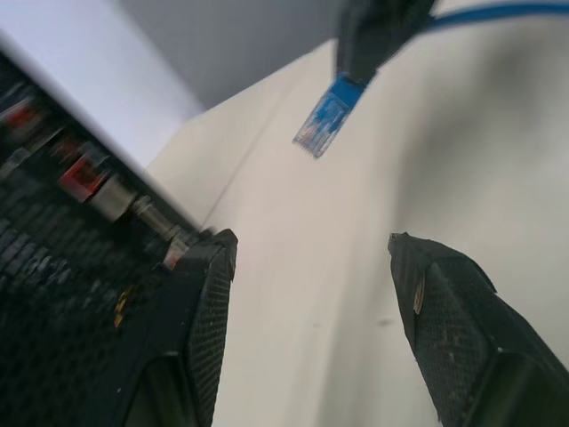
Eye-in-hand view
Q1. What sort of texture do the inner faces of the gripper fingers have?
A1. They look ridged, with rows of fine grooves.

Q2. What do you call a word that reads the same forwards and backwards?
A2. A palindrome

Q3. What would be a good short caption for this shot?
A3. Gripper near a blue cable's connector

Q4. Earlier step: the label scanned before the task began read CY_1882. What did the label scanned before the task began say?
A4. The scanned label read CY_1882.

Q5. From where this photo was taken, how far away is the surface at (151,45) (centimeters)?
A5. The camera sees the surface at (151,45) at a depth of 76.0 cm.

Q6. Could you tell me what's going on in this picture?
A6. A blue cable with a clear-ended connector hangs above a pale surface, with two dark gripper fingers at the bottom and a dark, cluttered piece of equipment on the left.

